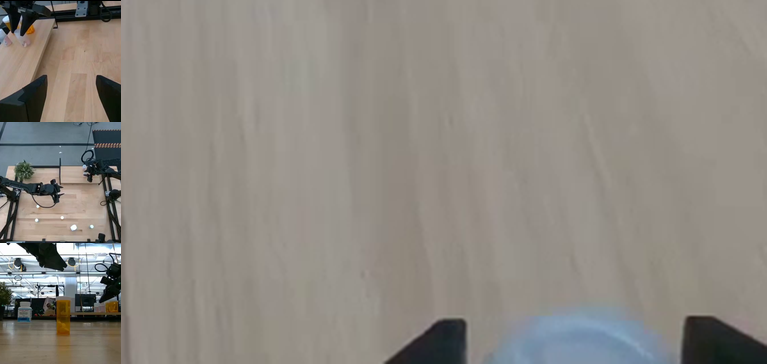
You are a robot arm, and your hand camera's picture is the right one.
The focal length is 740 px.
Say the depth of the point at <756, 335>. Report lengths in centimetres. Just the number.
16.7
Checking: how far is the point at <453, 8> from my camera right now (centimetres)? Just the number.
21.0
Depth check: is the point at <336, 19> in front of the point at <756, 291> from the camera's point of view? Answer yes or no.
No.
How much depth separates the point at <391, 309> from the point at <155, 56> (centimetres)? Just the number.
3.0
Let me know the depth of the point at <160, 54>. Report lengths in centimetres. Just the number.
19.6
